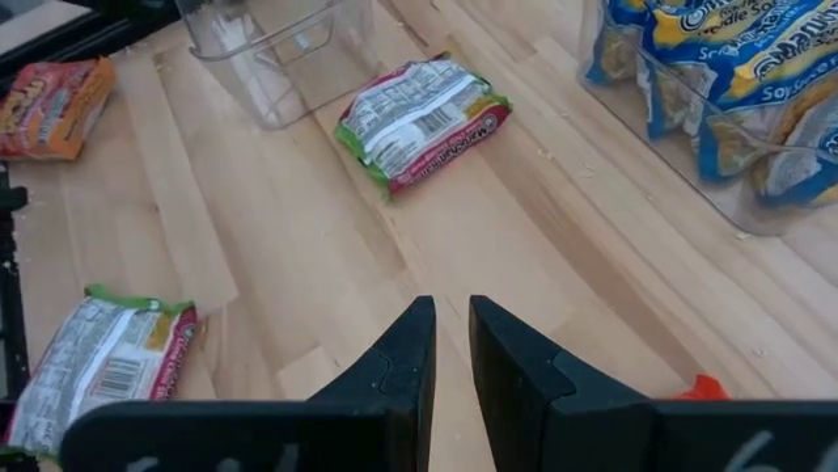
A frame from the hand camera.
> In the left-right direction, how far is the blue-and-yellow Maruchan packet at (778, 79) from the fingers? No need to be exact.
right by 0.25 m
> Tell me how far into the scene the blue-and-yellow Maruchan packet at (778, 79) sits, measured from the camera. No need to be exact.
0.30 m
